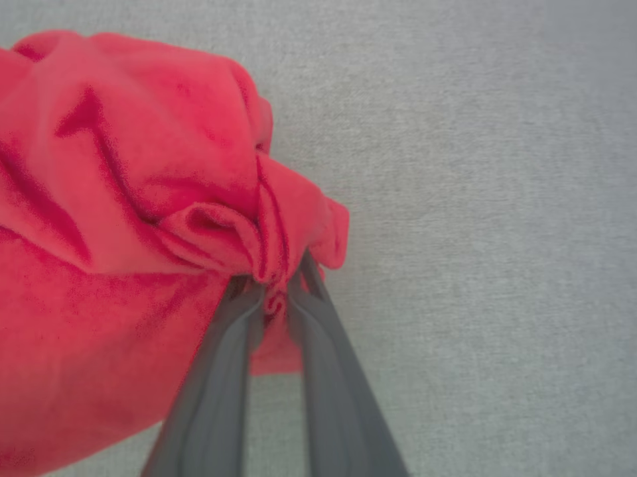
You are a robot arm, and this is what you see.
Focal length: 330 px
<question>Distance of the point at (x=581, y=73) from the lens? Answer in inches.</question>
<answer>around 8.3 inches</answer>
<question>I want to know how far the point at (x=604, y=456) is from the camera. Answer in inches.</question>
<answer>around 6.4 inches</answer>
<question>Distance from camera to the point at (x=440, y=194): does it exceed 3 inches?</question>
<answer>yes</answer>
<question>How far is the point at (x=188, y=41) from me, looking through this camera? Answer in inches.</question>
<answer>around 6.9 inches</answer>
<question>In terms of distance from the camera, does the point at (x=235, y=33) exceed the point at (x=294, y=446)?</question>
<answer>yes</answer>
<question>Roughly how far is the point at (x=527, y=389) from the point at (x=440, y=194) in the actual scene? Answer in inches.</question>
<answer>around 4.0 inches</answer>
<question>What is the depth value of the point at (x=527, y=389)? Answer in inches.</question>
<answer>around 6.3 inches</answer>
